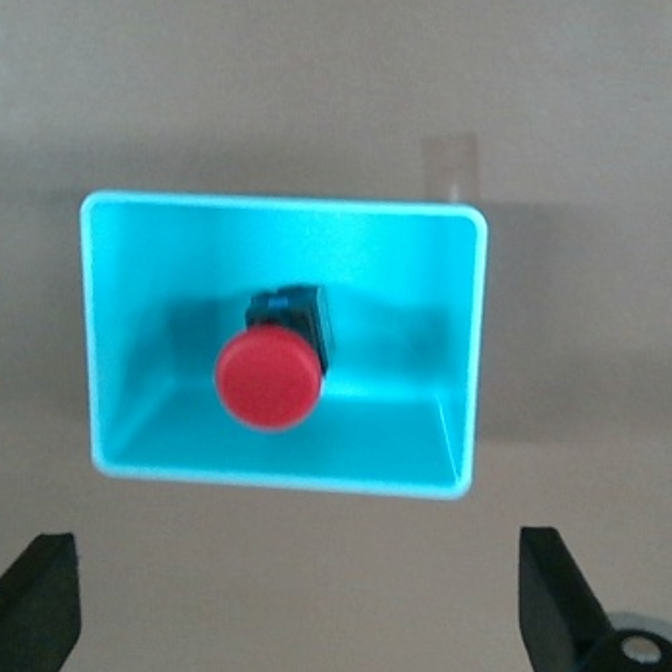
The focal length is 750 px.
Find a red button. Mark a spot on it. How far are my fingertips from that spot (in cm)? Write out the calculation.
Where the fingertips would meet: at (302, 548), depth ≈ 16.4 cm
Red button: at (269, 371), depth ≈ 27.4 cm
Ahead = object depth - fingertip depth = 27.4 - 16.4 = 11.0 cm
Right of the fingertips ≈ -1.9 cm
Down from the fingertips ≈ -2.3 cm
Distance = sqrt(ahead^2 + right^2 + down^2) = sqrt(11.0^2 + (-1.9)^2 + (-2.3)^2) = 11.4 cm
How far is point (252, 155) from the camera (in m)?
0.33
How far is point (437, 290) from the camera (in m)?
0.34
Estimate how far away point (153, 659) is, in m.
0.39
